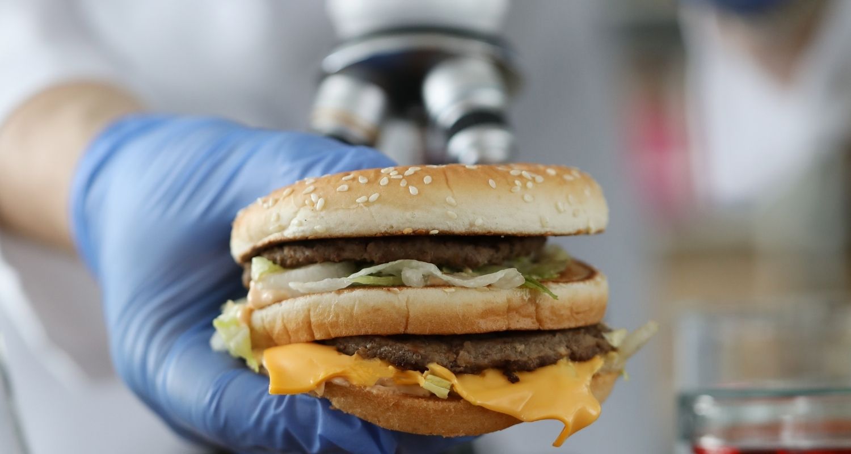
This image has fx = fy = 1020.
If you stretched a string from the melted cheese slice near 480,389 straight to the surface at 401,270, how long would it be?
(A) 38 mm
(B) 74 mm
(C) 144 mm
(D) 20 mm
A
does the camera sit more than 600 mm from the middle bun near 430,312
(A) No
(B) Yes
A
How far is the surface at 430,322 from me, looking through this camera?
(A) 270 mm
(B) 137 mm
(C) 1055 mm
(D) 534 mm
A
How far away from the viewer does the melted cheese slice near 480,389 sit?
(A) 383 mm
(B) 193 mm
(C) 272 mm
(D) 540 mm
C
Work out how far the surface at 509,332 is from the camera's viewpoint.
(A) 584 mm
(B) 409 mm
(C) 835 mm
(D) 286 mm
D
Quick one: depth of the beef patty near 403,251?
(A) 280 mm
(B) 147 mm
A
